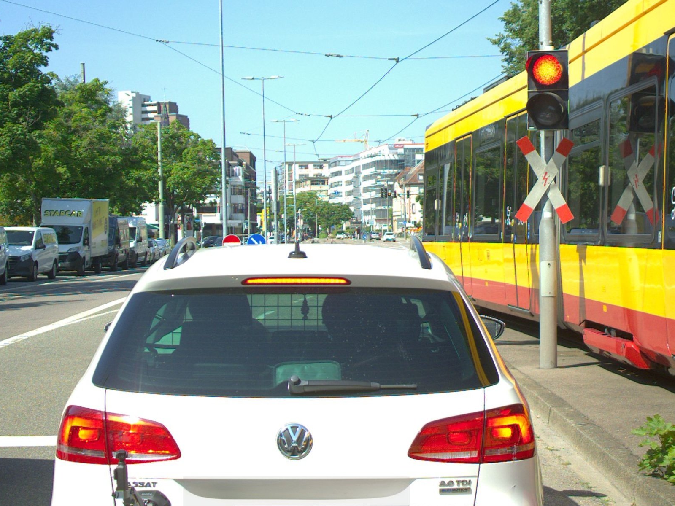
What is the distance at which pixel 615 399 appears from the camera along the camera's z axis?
37.2 feet

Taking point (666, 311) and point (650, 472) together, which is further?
point (666, 311)

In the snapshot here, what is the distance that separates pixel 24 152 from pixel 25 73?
3859 millimetres

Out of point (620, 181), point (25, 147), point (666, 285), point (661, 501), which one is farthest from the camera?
point (25, 147)

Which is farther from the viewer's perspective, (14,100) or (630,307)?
(14,100)

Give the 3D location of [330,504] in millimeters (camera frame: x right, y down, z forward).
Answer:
(-22, 771, 4454)

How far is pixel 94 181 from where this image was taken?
243ft

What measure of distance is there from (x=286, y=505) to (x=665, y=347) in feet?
23.8

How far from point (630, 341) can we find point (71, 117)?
53729 mm

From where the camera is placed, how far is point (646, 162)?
44.3 ft

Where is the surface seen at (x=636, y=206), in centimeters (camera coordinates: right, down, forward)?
(281, -43, 1357)

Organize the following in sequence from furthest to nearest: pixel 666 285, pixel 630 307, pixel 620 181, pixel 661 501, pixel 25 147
1. pixel 25 147
2. pixel 620 181
3. pixel 630 307
4. pixel 666 285
5. pixel 661 501

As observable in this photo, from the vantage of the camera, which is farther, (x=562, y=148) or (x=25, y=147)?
(x=25, y=147)

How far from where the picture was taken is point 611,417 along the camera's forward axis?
33.5ft

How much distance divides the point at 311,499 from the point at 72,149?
62.1m

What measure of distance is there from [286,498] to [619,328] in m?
8.89

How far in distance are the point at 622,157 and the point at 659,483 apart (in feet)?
18.9

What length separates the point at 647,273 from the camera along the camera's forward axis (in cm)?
1159

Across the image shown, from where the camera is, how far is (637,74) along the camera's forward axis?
43.3 feet

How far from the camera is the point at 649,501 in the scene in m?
7.72

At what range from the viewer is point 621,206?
44.0 ft

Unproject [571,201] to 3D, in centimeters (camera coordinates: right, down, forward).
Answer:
(219, -48, 1353)

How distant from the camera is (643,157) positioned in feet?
44.1
